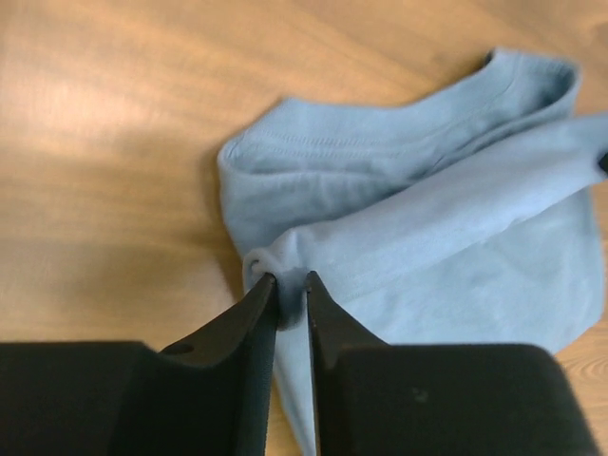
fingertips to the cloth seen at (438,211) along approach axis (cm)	5.0
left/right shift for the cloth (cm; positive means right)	7.4
